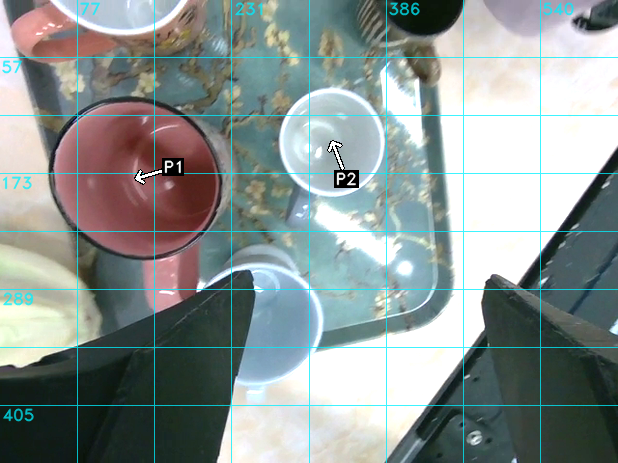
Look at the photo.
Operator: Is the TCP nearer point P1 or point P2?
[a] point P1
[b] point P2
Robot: [b]
